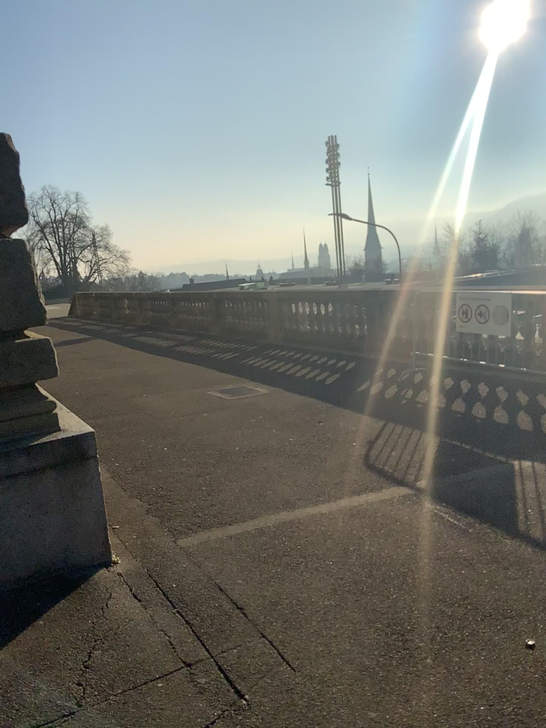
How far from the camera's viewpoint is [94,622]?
8.64 feet

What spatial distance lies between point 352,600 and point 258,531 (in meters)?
0.85

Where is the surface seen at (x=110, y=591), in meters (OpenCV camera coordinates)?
(-0.77, 1.13, 2.88)

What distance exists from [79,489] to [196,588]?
788 mm

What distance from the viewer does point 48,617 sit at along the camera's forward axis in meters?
2.68

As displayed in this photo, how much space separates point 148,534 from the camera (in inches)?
136

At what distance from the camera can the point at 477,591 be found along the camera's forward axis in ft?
8.91

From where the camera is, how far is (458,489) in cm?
400

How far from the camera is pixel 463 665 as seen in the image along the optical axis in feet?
7.36

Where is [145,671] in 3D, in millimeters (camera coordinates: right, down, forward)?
(-486, 1209, 2301)

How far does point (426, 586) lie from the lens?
2779mm

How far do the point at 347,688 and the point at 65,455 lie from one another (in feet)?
5.63

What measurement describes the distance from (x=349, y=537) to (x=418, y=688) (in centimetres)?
117

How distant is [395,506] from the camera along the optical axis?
3.65m

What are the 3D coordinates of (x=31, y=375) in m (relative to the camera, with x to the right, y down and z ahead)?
(-1.22, 0.10, 3.03)

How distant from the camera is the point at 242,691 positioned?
2.15m
